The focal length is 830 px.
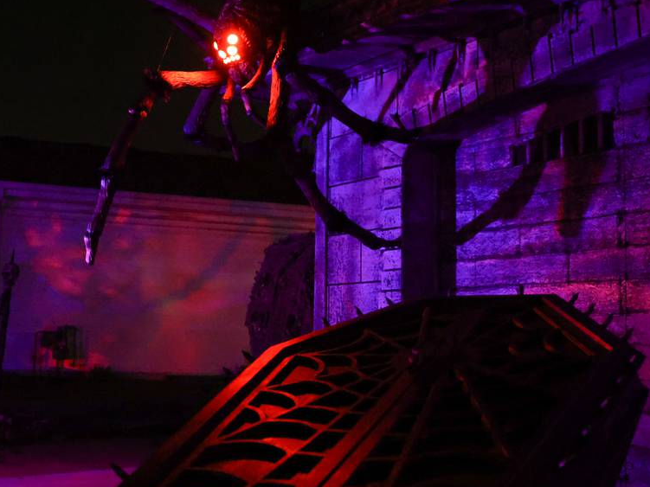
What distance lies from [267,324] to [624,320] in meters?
5.48

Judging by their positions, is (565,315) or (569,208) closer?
(565,315)

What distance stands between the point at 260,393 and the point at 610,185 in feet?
12.3

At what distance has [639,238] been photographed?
573 cm

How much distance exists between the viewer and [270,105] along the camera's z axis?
22.1 feet

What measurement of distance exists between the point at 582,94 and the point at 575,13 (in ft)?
1.94

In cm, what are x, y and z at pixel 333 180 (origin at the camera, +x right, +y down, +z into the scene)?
(8, -60, 801)

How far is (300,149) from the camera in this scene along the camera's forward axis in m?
8.91

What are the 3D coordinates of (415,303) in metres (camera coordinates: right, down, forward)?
(0.40, 0.27, 3.73)

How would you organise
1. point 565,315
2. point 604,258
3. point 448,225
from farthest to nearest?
point 448,225 > point 604,258 > point 565,315

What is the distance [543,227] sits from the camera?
20.8 ft

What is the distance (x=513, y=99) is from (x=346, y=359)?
377cm

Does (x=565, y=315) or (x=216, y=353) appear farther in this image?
(x=216, y=353)

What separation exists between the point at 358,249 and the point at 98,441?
14.2 ft

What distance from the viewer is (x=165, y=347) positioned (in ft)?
63.5

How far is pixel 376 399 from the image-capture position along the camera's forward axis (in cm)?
290

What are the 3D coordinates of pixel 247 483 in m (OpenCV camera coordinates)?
(-0.23, 0.72, 2.48)

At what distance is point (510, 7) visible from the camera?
6.25 metres

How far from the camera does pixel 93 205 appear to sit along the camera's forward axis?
63.0 feet

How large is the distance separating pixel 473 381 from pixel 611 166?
3610mm

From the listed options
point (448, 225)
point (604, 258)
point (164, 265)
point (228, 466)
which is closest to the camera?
point (228, 466)

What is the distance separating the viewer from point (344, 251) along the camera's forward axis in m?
7.81

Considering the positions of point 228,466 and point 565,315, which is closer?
point 228,466
